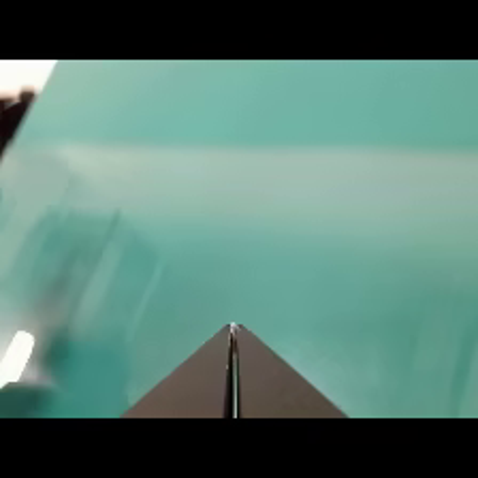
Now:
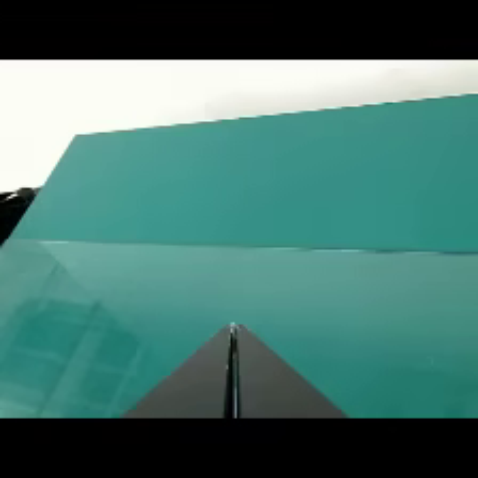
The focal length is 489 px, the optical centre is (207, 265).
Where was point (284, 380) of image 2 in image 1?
on the gripper
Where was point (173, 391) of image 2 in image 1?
on the gripper
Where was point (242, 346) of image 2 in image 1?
on the gripper
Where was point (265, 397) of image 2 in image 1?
on the gripper
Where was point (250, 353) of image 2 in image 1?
on the gripper
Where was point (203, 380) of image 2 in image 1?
on the gripper
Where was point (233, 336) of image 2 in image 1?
on the gripper
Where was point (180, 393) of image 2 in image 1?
on the gripper
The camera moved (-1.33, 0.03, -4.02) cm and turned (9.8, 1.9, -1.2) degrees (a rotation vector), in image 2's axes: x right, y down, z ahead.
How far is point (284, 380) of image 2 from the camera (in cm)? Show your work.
In image 1: it moves with the camera, so can't triangulate
Depth by eye ≈ 12.3 cm
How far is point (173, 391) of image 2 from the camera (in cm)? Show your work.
In image 1: it moves with the camera, so can't triangulate
Depth by eye ≈ 11.6 cm
